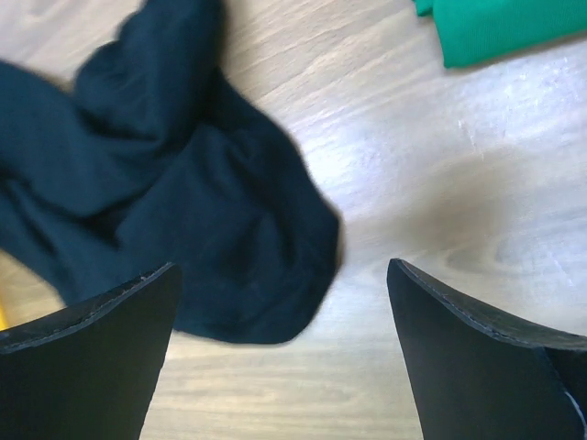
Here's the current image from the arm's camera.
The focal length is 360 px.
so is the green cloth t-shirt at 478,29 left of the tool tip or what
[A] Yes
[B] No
B
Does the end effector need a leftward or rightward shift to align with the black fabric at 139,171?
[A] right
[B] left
B
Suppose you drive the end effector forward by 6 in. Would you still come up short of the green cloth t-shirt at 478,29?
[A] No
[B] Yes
A
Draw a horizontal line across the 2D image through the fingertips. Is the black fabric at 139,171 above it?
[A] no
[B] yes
B
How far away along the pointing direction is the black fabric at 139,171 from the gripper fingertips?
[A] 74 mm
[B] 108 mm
B
